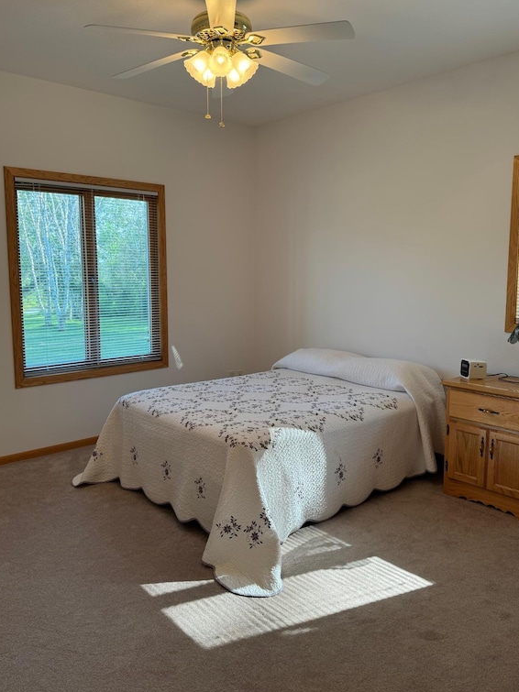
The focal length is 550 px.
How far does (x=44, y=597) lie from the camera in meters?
2.27

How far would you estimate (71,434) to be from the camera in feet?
13.5

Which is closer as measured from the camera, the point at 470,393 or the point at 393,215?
the point at 470,393

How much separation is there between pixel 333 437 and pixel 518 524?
1062 mm

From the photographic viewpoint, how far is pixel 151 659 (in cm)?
191

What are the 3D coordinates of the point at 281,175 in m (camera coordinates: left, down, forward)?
(-0.20, -1.51, 4.81)

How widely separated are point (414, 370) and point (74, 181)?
273cm

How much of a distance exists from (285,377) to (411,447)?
1072 millimetres

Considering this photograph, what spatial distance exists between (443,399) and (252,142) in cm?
290

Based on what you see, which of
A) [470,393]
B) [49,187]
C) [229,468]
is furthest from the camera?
[49,187]

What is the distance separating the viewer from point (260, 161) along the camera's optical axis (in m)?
4.98

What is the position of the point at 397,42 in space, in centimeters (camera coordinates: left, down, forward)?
(-79, -173, 308)

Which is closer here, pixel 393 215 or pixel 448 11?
pixel 448 11

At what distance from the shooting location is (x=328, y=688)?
1787mm

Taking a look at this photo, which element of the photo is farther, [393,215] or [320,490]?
[393,215]

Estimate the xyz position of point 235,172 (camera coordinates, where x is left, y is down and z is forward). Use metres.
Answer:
(0.22, -1.56, 4.89)

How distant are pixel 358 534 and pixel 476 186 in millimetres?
2286

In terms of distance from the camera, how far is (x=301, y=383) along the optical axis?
384 cm

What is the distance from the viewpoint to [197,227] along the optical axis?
4664mm

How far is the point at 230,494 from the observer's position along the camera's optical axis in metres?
2.51

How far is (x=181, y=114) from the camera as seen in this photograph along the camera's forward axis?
14.5ft

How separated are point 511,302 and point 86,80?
3152 mm

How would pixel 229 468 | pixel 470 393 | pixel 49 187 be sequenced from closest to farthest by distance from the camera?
pixel 229 468 < pixel 470 393 < pixel 49 187
